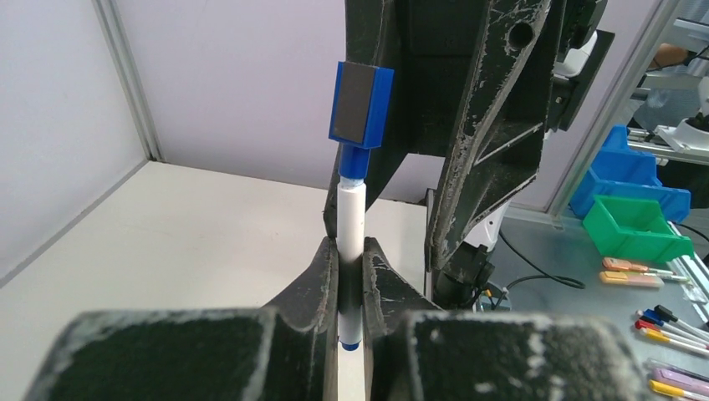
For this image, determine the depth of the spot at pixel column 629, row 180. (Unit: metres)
The depth is 0.918 m.

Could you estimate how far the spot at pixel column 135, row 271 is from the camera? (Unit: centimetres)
Somewhere near 64.5 cm.

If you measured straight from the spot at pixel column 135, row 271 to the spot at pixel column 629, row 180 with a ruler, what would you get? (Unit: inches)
approx 45.4 in

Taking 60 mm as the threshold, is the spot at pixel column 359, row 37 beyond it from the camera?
Yes.

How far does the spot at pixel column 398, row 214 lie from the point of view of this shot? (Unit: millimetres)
The camera is 823 mm from the spot at pixel column 398, row 214.

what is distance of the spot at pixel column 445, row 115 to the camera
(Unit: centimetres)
17.7 cm from the camera.

